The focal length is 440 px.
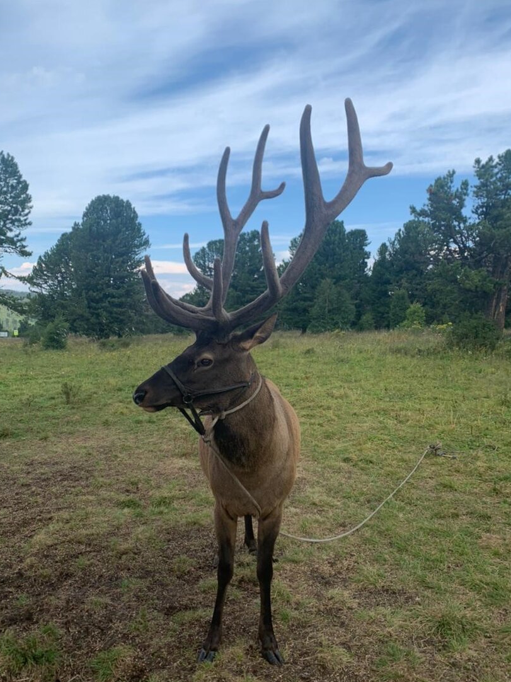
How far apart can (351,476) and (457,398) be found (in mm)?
5078

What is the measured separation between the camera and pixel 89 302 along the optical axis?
107ft

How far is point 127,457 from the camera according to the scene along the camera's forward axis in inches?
270

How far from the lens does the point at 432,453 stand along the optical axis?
22.5ft

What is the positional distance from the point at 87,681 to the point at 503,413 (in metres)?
8.47

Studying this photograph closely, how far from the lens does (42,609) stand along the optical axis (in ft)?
11.2

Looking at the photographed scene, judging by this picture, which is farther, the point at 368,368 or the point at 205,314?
the point at 368,368

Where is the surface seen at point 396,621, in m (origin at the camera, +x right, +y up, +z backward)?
(1.05, -2.10, -3.30)

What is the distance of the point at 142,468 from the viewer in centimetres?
642

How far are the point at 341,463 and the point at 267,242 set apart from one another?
184 inches

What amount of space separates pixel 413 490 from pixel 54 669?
14.3 ft

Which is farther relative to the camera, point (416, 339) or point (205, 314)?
point (416, 339)

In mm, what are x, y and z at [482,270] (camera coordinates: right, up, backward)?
(11050, 3448, -21272)

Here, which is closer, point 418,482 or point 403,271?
point 418,482

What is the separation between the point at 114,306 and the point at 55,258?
9.09 metres

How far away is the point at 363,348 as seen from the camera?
17.9 m

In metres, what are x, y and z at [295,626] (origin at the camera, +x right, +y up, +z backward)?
(0.30, -2.13, -3.28)

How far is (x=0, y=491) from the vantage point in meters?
5.58

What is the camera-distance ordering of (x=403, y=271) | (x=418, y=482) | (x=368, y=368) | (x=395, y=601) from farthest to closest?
(x=403, y=271) > (x=368, y=368) > (x=418, y=482) > (x=395, y=601)

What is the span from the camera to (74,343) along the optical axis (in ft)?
86.4

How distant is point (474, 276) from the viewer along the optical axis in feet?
68.1

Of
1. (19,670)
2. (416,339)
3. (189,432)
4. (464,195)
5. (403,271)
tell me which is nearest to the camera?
(19,670)

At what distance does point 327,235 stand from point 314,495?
3587cm
